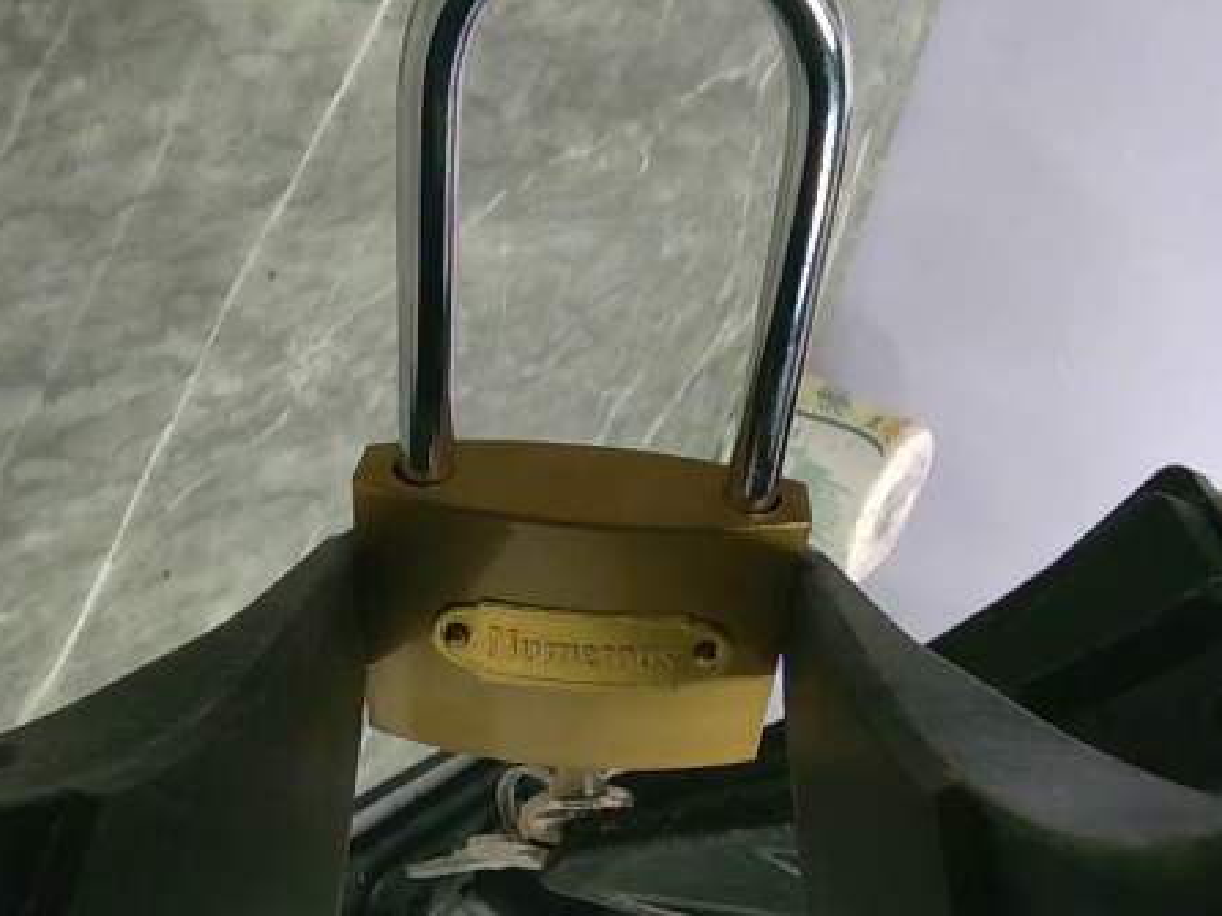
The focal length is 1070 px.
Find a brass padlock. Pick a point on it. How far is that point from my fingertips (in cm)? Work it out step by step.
Where the fingertips would meet: at (590, 569), depth ≈ 14.9 cm
Brass padlock: at (578, 605), depth ≈ 13.3 cm
Forward = object depth - fingertip depth = 13.3 - 14.9 = -1.6 cm
Right of the fingertips ≈ -0.1 cm
Down from the fingertips ≈ 0.3 cm
Straight-line distance = √(forward² + right² + down²) = √((-1.6)² + (-0.1)² + 0.3²) = 1.6 cm
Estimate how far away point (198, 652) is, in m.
0.10
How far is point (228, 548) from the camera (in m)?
0.33
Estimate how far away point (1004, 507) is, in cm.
68.7
